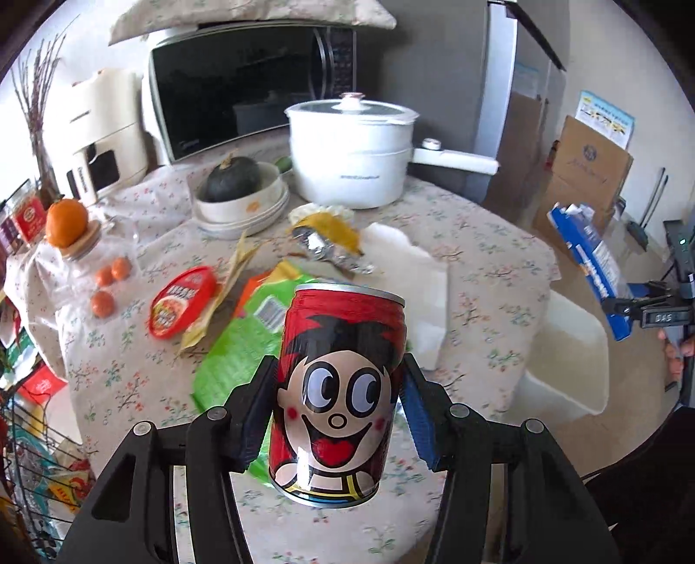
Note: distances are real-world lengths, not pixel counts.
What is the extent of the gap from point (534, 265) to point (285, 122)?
1.911 feet

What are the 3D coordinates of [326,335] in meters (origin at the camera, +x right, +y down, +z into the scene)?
(-0.004, 0.015, 0.091)

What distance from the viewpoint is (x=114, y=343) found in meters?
0.269

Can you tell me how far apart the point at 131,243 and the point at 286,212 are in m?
0.291

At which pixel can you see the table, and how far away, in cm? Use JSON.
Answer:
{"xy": [487, 260], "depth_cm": 38.0}

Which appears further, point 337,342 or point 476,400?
point 476,400

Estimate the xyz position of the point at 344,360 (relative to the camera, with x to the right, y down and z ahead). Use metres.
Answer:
(0.002, 0.023, 0.088)

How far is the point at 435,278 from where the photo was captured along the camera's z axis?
351 millimetres

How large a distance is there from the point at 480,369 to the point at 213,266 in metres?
0.387

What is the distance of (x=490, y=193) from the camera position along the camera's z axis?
23.66 inches

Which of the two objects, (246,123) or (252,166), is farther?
(246,123)

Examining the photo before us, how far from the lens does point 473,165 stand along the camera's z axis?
0.460 m

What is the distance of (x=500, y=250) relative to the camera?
401 millimetres

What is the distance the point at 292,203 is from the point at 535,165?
42.52 inches

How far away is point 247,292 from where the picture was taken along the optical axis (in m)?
0.255

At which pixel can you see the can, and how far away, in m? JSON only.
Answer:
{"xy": [336, 391], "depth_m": 0.085}

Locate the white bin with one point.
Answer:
(574, 347)

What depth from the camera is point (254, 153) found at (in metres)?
0.516

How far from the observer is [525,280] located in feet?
1.154

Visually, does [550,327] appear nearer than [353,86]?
Yes
